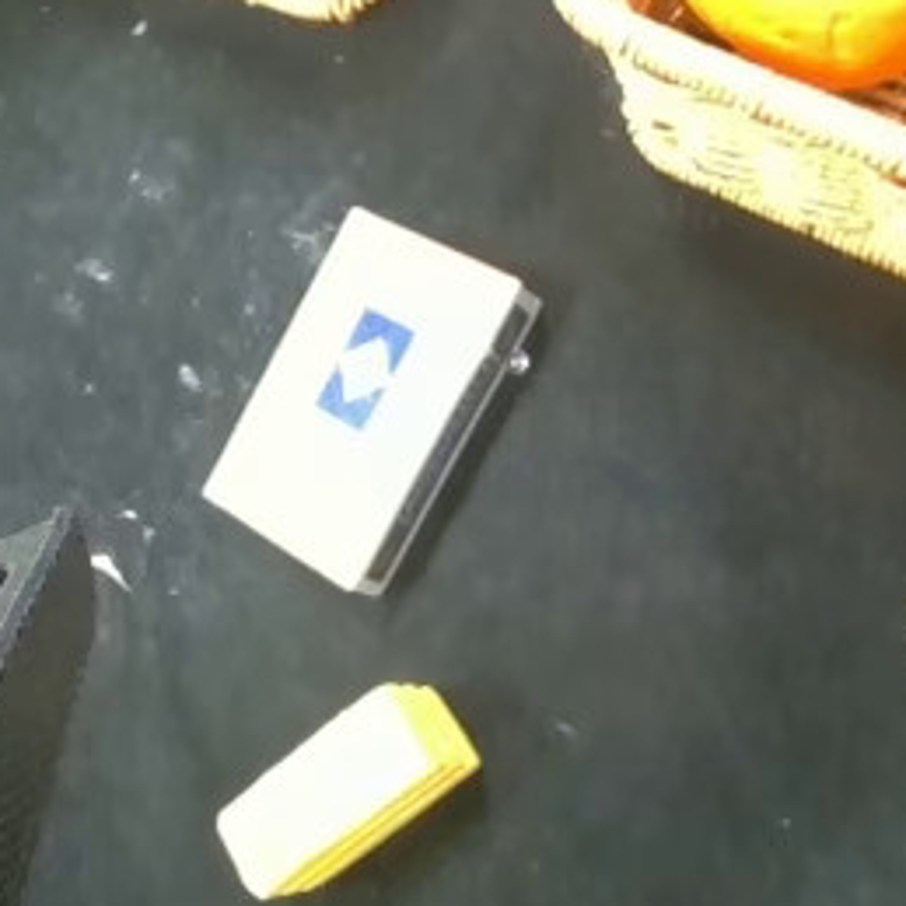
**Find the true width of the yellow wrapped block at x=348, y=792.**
roughly 3.5 centimeters

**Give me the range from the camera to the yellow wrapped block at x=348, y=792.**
About 30.0 centimeters from the camera.

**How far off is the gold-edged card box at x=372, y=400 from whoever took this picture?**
Looks like 32.8 centimeters.

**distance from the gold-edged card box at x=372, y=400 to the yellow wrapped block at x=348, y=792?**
The distance is about 11.2 centimeters.

